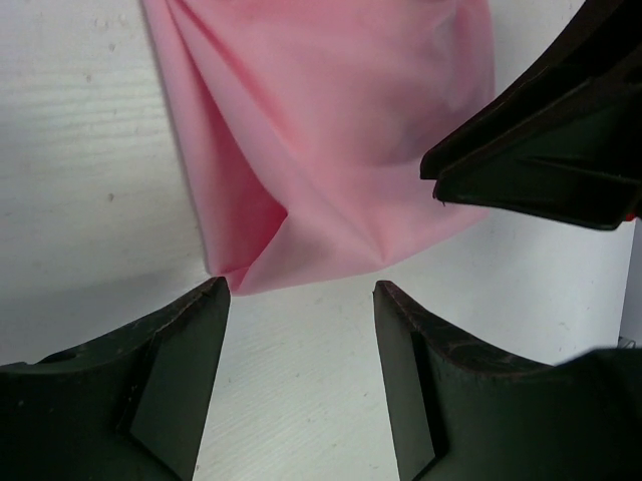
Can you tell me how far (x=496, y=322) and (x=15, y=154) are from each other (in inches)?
14.41

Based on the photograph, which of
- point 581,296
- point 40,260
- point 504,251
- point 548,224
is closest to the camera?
point 40,260

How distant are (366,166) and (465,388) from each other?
0.520 ft

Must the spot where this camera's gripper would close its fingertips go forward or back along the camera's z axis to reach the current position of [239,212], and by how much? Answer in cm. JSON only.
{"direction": "forward", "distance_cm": 2.9}

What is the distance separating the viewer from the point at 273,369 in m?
0.212

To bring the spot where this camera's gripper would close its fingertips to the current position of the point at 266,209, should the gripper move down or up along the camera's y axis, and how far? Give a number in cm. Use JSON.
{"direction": "up", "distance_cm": 3.3}

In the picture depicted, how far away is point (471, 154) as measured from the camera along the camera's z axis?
0.544ft

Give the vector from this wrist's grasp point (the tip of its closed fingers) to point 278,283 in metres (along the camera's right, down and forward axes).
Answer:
(-0.011, 0.001, 0.036)

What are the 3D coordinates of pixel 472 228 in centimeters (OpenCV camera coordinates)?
(12.4, -1.2, 30.5)

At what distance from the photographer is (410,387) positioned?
0.303ft

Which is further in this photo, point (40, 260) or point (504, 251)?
point (504, 251)

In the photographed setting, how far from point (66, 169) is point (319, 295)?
0.135m

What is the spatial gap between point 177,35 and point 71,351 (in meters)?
0.122

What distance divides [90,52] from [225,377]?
0.149 metres

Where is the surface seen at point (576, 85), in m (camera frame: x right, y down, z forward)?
(0.112, -0.067, 0.165)

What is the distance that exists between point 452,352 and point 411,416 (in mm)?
23

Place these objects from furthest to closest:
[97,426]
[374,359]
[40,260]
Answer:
[374,359]
[40,260]
[97,426]

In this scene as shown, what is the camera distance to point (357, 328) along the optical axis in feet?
0.808

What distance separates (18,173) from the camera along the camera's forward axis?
0.427ft

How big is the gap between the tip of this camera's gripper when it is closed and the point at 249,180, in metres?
0.058

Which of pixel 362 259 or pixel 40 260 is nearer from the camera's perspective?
pixel 40 260

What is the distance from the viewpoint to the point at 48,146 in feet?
0.439

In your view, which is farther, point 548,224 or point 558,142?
point 548,224

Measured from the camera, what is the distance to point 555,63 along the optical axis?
0.163m

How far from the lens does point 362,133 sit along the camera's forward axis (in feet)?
0.654

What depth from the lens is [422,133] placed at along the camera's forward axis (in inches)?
8.70

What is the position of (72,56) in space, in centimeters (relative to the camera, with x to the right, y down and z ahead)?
(-8.2, -6.4, 13.3)
